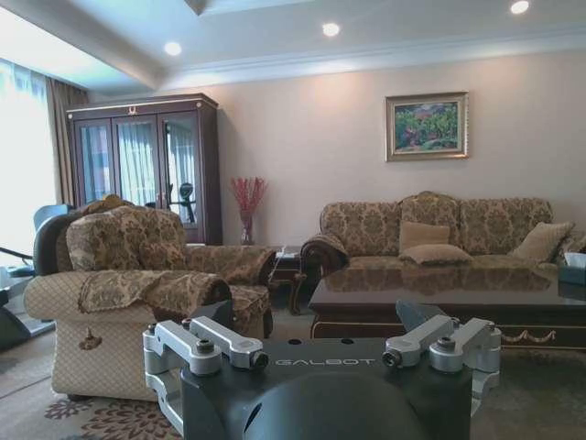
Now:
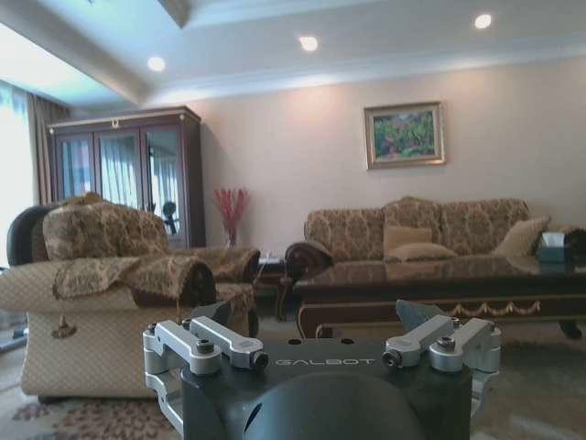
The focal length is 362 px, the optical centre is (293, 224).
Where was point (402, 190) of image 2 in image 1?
[421, 184]
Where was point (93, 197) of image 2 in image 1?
[113, 199]
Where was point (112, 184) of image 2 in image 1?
[130, 170]
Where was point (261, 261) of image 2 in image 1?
[276, 256]
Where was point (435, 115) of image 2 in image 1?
[460, 107]
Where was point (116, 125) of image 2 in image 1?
[133, 111]
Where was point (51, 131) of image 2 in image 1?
[70, 116]
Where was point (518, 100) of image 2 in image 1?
[551, 92]
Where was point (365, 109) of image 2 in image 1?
[387, 98]
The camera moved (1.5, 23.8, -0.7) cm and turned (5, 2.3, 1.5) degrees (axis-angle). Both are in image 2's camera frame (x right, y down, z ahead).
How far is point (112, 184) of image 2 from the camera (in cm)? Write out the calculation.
Match in image 1: (130, 170)
Lens distortion: small
With the camera's turn undone = (130, 170) rotated by (-5, -2.3, -1.5) degrees = (113, 206)
Disparity in y = 206 - 184 = 22 px
Pixels from centre = 206 - 224 = -18 px
Depth = (focal length · move down - pixels from centre · move ahead) / disparity = (362 · 23.8 - (-18) · (-0.7)) / 22 = (8615.6 - 12.6) / 22 = 8603 / 22 = 391.0 cm
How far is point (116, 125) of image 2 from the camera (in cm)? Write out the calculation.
Match in image 1: (133, 111)
Lens distortion: small
With the camera's turn undone = (133, 111) rotated by (-5, -2.3, -1.5) degrees = (117, 147)
Disparity in y = 147 - 125 = 22 px
Pixels from centre = 147 - 224 = -77 px
Depth = (focal length · move down - pixels from centre · move ahead) / disparity = (362 · 23.8 - (-77) · (-0.7)) / 22 = (8615.6 - 53.9) / 22 = 8561.7 / 22 = 389.2 cm
